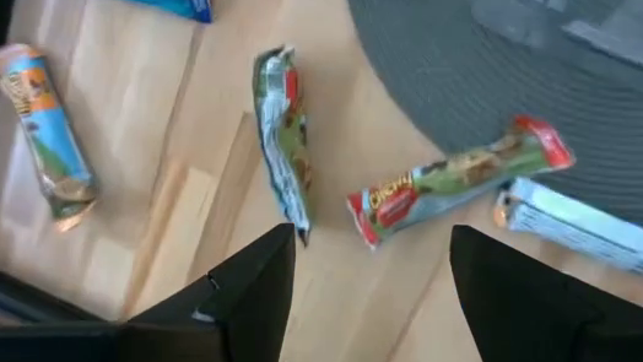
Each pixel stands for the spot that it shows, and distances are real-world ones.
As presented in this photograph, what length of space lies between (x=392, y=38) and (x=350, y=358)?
226mm

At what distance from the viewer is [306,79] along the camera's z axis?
0.265 metres

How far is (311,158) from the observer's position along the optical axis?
0.273m

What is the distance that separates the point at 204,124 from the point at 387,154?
0.421 feet

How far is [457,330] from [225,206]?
186mm

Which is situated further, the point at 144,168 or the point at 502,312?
the point at 144,168

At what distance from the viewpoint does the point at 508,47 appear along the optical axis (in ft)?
0.794

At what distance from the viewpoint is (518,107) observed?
9.70 inches

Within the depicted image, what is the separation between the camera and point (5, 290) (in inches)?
12.38

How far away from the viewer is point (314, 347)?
0.293 m

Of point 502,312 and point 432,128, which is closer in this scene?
point 502,312

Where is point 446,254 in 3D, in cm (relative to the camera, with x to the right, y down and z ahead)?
(8.5, 5.0, 27.0)

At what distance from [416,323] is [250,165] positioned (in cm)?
16.1

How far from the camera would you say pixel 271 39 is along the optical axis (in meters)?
0.265

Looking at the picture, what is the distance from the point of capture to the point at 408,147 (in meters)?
0.262

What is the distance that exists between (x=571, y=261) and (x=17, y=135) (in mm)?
402

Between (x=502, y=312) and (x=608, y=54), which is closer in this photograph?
(x=502, y=312)

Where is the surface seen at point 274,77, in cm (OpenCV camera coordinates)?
(-2.8, -6.2, 24.0)

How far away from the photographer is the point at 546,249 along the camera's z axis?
258 mm

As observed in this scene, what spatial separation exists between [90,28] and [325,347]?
28.3cm

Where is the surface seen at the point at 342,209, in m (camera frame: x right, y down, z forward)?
(0.015, 0.019, 0.275)
